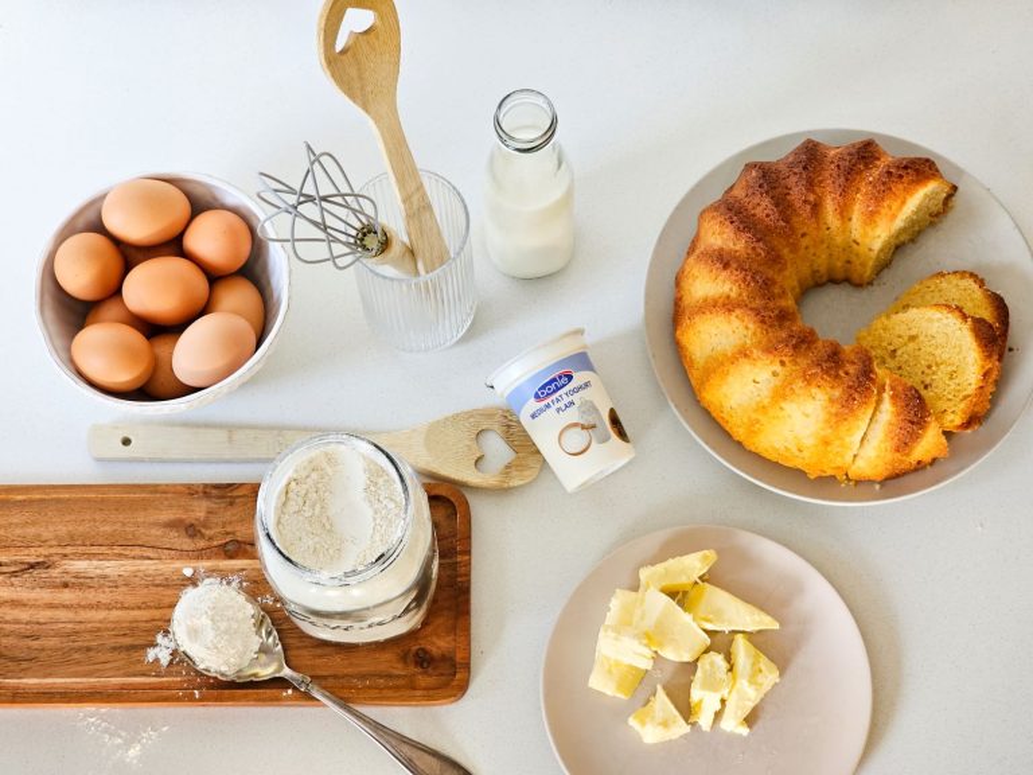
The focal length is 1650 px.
the white bowl of eggs near x=160, y=292 observed depth	103.4 cm.
the white ceramic bowl near x=74, y=310 z-depth	106.3 cm.
straight-line distance the wooden spatula near x=265, y=443 to the bundt cake near x=768, y=326	33.3 cm.
depth to the glass jar of flour near x=346, y=538	96.1 cm.
the bundt cake near x=768, y=326 camera range	103.9 cm.
distance from camera to the metal spoon near x=305, y=684	101.6 cm.
the wooden spatula near x=265, y=443 camera depth	107.4 cm.
the point at x=694, y=14 depth	120.5 cm.
